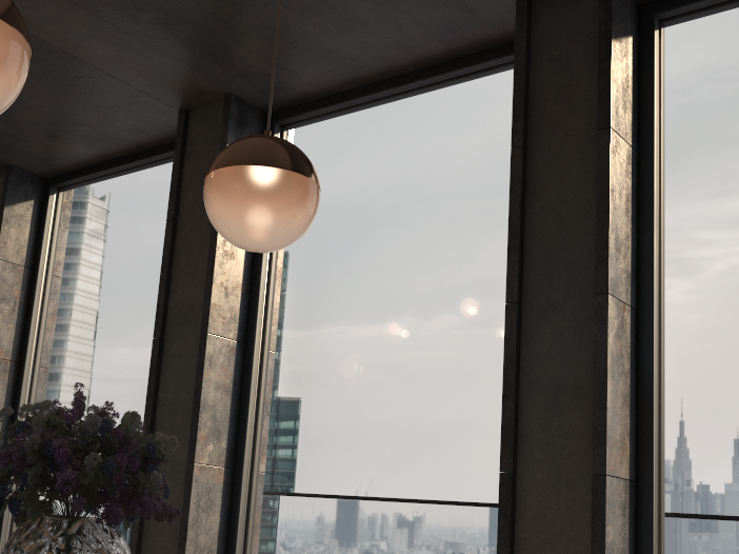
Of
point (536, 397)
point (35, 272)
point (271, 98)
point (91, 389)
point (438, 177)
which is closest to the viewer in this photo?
point (271, 98)

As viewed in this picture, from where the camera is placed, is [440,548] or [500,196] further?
[500,196]

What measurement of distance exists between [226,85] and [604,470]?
259 cm

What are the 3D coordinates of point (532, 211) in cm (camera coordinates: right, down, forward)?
(59, -24, 345)

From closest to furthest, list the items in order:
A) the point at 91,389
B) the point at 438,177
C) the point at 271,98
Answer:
1. the point at 271,98
2. the point at 438,177
3. the point at 91,389

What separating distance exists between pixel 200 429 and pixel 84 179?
7.30ft

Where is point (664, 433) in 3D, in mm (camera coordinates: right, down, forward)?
(1010, 538, 3229)

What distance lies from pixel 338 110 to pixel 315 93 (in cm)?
14

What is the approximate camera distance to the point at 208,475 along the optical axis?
4.17 m

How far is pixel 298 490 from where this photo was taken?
410 cm

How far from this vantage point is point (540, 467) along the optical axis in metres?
3.17

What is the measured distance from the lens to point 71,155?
5486 mm

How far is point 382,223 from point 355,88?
2.31ft

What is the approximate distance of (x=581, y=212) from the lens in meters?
3.33

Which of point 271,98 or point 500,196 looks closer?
point 271,98

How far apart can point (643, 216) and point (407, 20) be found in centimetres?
125

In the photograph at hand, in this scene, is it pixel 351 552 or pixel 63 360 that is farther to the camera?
pixel 63 360

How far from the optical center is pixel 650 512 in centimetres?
315

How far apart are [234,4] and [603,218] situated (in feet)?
5.64

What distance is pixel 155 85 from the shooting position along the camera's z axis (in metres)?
4.55

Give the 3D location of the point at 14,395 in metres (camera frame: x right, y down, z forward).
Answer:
(-2.16, 0.72, 5.51)

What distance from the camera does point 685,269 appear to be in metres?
3.34

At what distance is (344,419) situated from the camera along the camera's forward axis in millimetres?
4049
